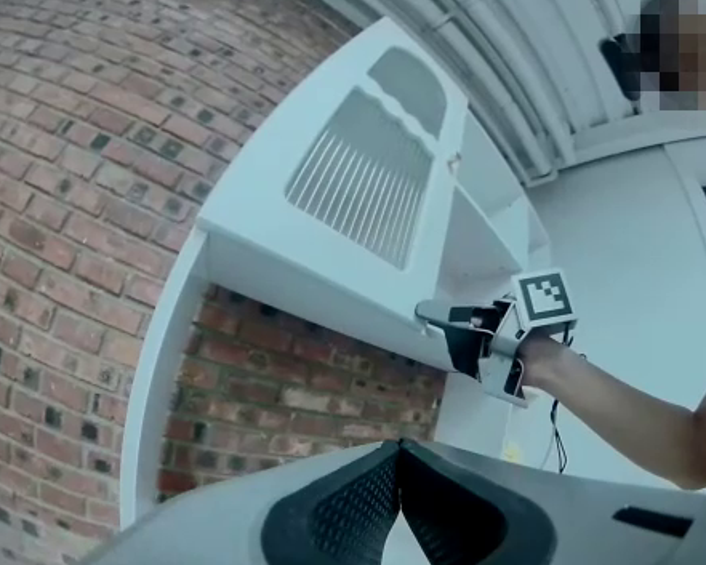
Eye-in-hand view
[request] Verify: pixel (344, 260) has smaller depth from the camera than pixel (256, 208).
[a] No
[b] Yes
[reply] a
[request] What's the depth of pixel (353, 357) in this frame?
[a] 107.5 cm
[b] 61.2 cm
[reply] b
[request] Out of pixel (385, 135) and pixel (612, 253), which one is the farther away?
[a] pixel (385, 135)
[b] pixel (612, 253)
[reply] b
[request] Guess how far pixel (191, 279) is from the lens.
[a] 11.7 cm
[b] 23.1 cm
[reply] b
[request] how far between pixel (385, 135) and pixel (191, 279)
[a] 16.1 cm
[b] 66.0 cm
[c] 133.6 cm
[d] 32.6 cm
[reply] d
[request] Guess how far pixel (404, 181) is from the lens.
[a] 9.0 cm
[b] 17.8 cm
[c] 35.5 cm
[reply] c
